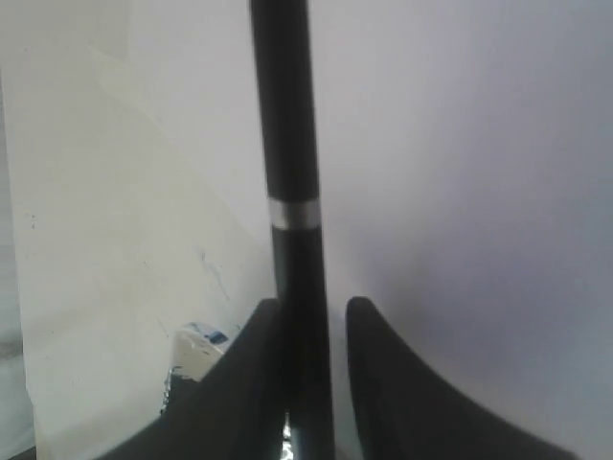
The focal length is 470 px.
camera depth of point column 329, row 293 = 0.145 m
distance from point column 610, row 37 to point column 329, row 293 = 0.097 m
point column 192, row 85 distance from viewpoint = 0.177 m
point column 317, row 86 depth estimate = 0.127 m
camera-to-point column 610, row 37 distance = 0.075 m
